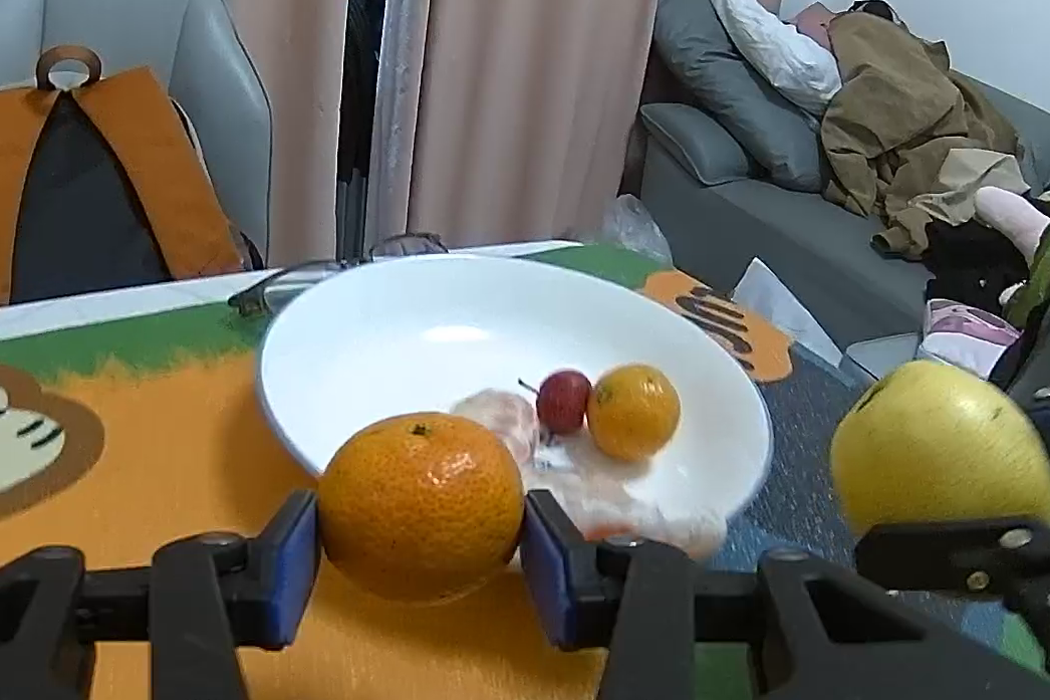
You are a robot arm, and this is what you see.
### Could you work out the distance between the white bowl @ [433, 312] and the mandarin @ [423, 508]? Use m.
Looks like 0.226 m.

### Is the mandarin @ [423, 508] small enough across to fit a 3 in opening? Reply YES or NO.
YES

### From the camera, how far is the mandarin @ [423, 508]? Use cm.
The depth is 13.4 cm.

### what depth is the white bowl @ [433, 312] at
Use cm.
It's about 35.6 cm away.

